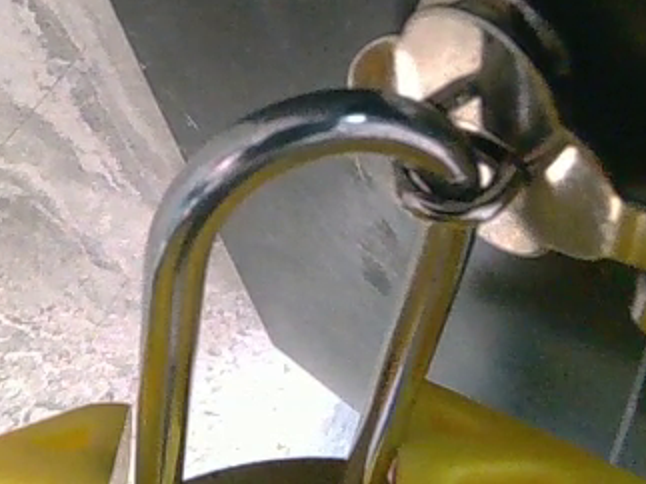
What left-right and up-down translation of the end effector aligns it with the shackle seen at (181, 241), leaving depth alone, in centimeters? Use a full sentence. Answer: To line the gripper up with the shackle seen at (181, 241), it should move 0.5 centimetres to the left and 4.0 centimetres up.
